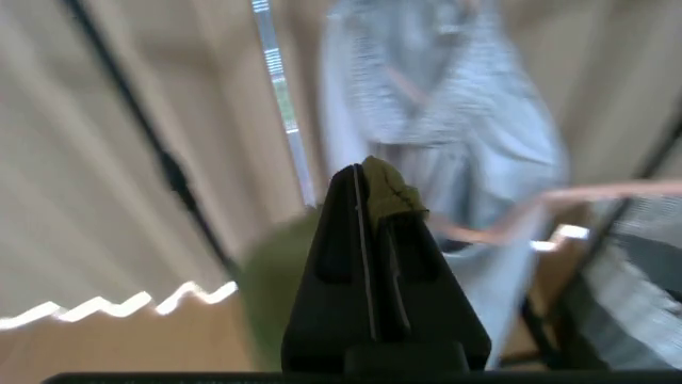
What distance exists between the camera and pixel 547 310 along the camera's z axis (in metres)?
1.09

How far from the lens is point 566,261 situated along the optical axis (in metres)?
1.20

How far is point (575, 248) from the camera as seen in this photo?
1.20 metres

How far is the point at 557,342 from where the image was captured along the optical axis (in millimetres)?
1042

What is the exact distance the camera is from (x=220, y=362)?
1178 millimetres

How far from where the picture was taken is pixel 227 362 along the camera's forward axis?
1.18 metres
